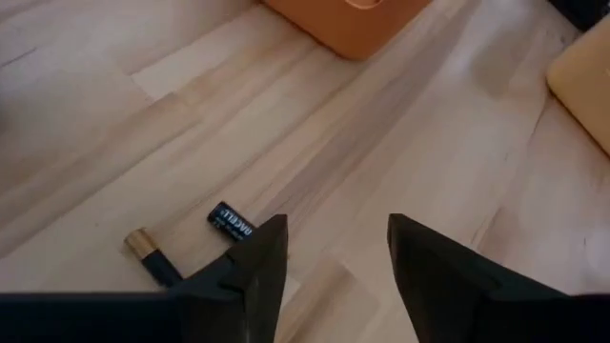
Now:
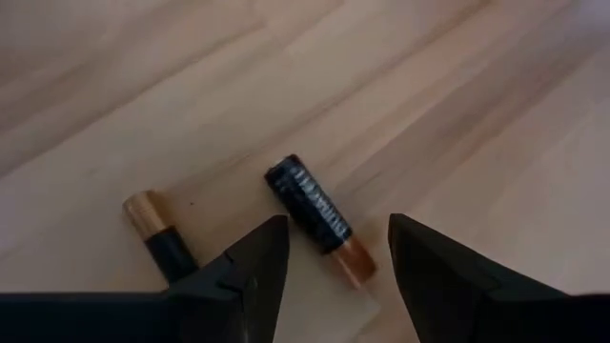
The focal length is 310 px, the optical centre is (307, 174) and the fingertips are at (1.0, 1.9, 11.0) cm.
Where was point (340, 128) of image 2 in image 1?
[255, 178]
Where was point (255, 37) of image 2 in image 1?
[196, 129]
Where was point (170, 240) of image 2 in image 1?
[158, 258]
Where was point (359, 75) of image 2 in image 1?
[265, 143]
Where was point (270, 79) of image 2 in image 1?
[208, 154]
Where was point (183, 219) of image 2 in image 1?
[163, 246]
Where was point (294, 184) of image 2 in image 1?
[225, 220]
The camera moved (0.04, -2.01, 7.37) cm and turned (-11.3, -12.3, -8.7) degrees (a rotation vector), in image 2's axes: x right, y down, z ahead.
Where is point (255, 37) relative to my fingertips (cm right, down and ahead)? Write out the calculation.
Same point in image 1: (196, 129)
Lens distortion: small
Without the rotation = (196, 129) rotated by (11.3, 12.3, 8.7) degrees = (275, 56)
Parallax in x = 275 - 255 = 20 px
Pixels from centre = 275 - 307 = -32 px
Depth = (focal length * move right - pixels from centre * move ahead) / parallax = (310 * 0.04 - (-32) * 7.37) / 20 = (12.4 - (-235.84)) / 20 = 248.24 / 20 = 12.4 cm
Right of the camera = (x - centre x) * depth / focal length = (255 - 307) * 12.4 / 310 = -2.1 cm
Down from the camera = (y - centre y) * depth / focal length = (37 - 174) * 12.4 / 310 = -5.5 cm
Offset = (right, down, depth) - fingertips = (-2.1, -5.5, 12.4) - (1.0, 1.9, 11.0) = (-3.1, -7.4, 1.4) cm
Between the fingers? no
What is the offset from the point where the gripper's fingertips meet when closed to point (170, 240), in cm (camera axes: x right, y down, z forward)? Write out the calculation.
Same point in image 1: (158, 258)
Lens distortion: small
Without the rotation = (158, 258) rotated by (11.3, 12.3, 8.7) degrees = (231, 175)
Parallax in y = 175 - 240 = -65 px
Pixels from centre = 175 - 174 = 1 px
Depth = (focal length * move down - pixels from centre * move ahead) / parallax = (310 * (-2.01) - 1 * 7.37) / (-65) = (-623.1 - 7.37) / (-65) = -630.47 / (-65) = 9.7 cm
Right of the camera = (x - centre x) * depth / focal length = (170 - 307) * 9.7 / 310 = -4.3 cm
Down from the camera = (y - centre y) * depth / focal length = (240 - 174) * 9.7 / 310 = 2.1 cm
Offset = (right, down, depth) - fingertips = (-4.3, 2.1, 9.7) - (1.0, 1.9, 11.0) = (-5.3, 0.2, -1.3) cm
Between the fingers? no
